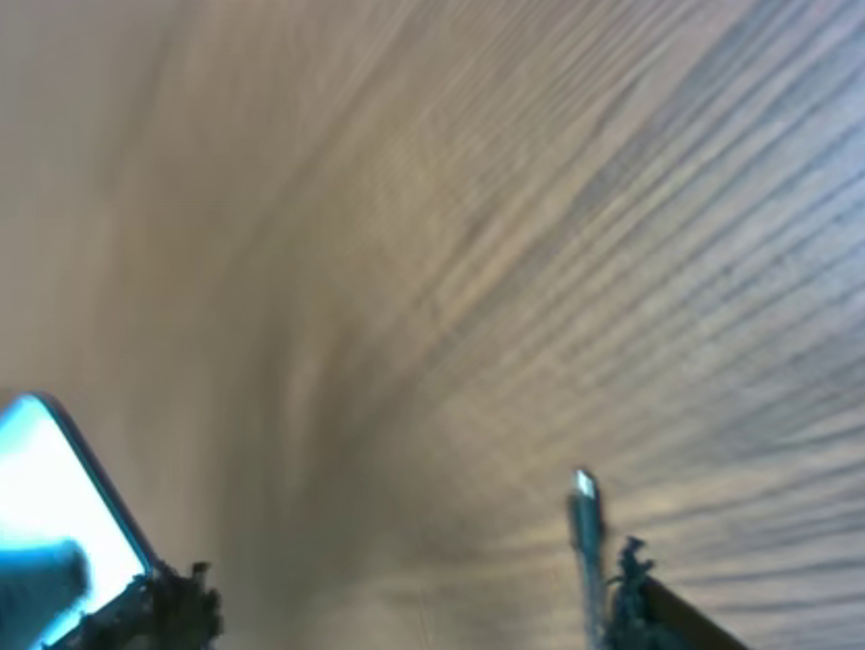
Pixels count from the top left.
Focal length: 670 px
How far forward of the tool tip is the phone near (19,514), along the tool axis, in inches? ~4.4 inches
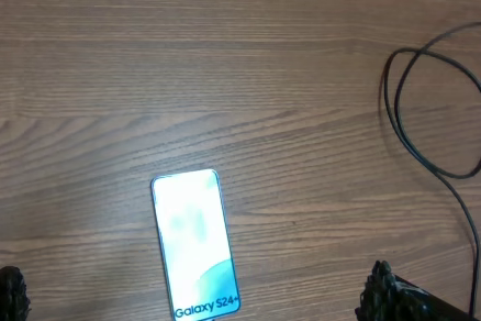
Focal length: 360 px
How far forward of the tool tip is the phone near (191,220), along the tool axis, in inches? ~9.9 inches
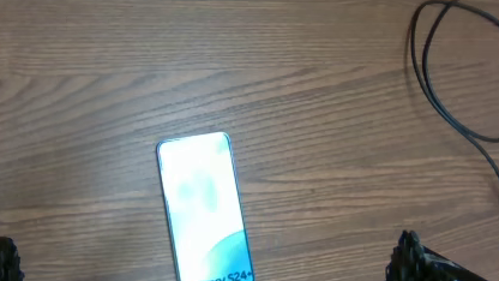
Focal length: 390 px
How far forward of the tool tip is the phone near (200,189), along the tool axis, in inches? ~9.8 inches
